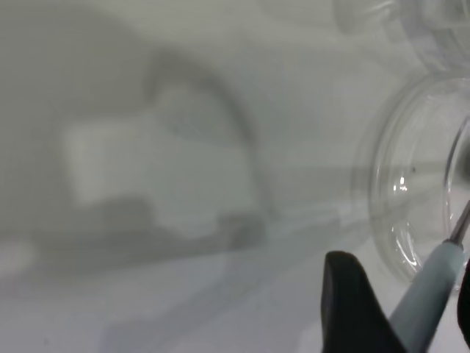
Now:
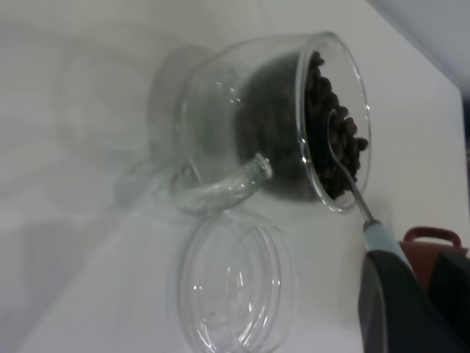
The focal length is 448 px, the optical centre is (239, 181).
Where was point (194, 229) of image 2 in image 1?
[416, 69]
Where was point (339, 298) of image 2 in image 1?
out of view
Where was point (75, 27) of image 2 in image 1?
out of view
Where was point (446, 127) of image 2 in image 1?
out of view
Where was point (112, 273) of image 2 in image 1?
[303, 100]
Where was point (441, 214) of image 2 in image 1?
out of view
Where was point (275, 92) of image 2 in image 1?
out of view
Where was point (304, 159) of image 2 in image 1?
out of view
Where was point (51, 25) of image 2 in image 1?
out of view
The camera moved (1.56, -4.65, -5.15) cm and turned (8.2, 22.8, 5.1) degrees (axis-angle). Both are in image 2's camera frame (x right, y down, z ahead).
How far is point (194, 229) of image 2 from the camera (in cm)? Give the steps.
Match in image 1: (416, 69)
Lens distortion: small
With the camera's turn undone = (416, 69) rotated by (-8.2, -22.8, -5.1) degrees = (221, 135)
Parallax in y = 135 - 229 = -94 px
Pixels from centre = 135 - 181 = -46 px
Depth = (focal length * move down - pixels from centre * move ahead) / parallax = (448 * (-4.65) - (-46) * (-5.15)) / (-94) = (-2083.2 - 236.9) / (-94) = -2320.1 / (-94) = 24.7 cm
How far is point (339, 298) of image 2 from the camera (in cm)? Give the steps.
Match in image 1: out of view, so can't triangulate
Estimated depth: about 39.6 cm
